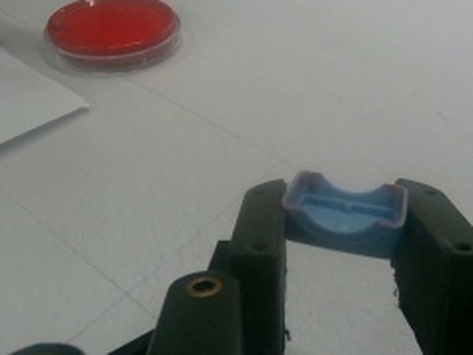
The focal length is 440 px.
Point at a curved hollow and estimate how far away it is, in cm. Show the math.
Position in the image: (343, 213)
Edge pixels: (283, 205), (403, 223)
Size in pixels = √((403 - 283)² + (223 - 205)²) = 121 px
True size ≈ 2.2 cm
Distance from the camera = focal length × true size / size in pixels = 440 × 2.2 / 121 = 8.0 cm
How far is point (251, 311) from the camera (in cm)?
6.5
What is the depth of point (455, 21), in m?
0.328
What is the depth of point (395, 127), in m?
0.233
